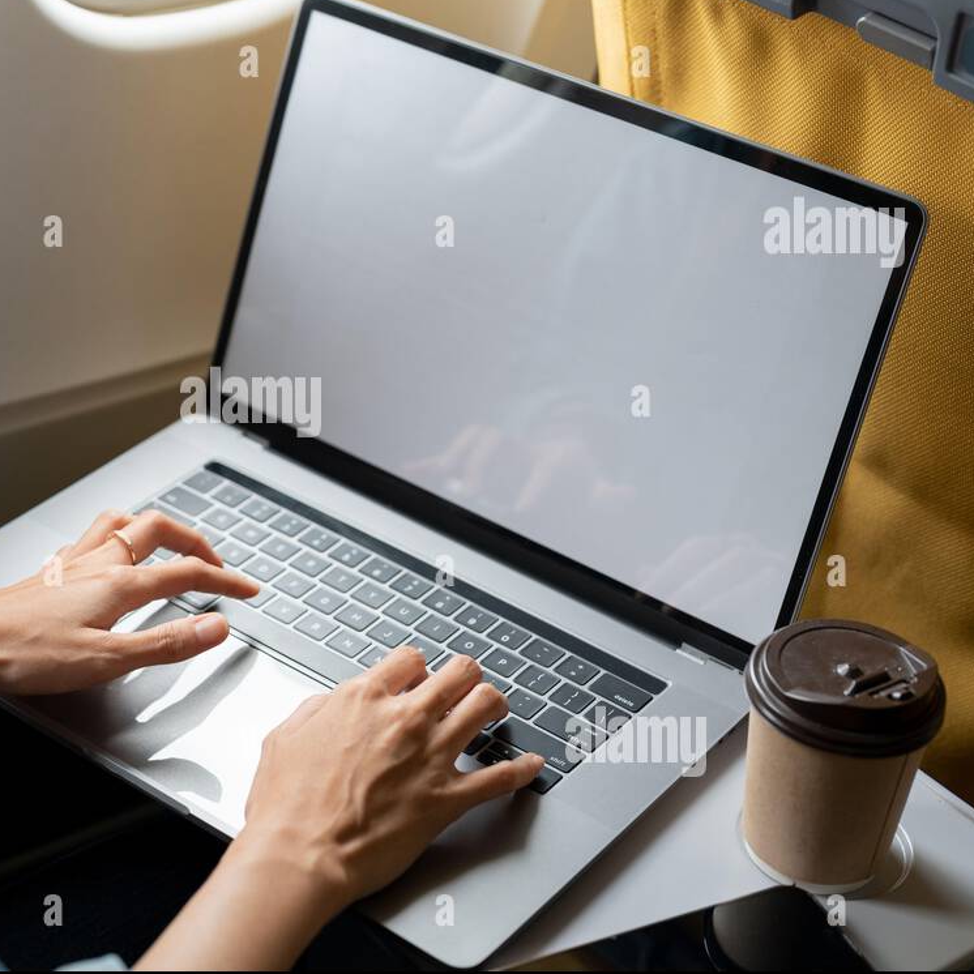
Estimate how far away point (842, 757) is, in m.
0.80
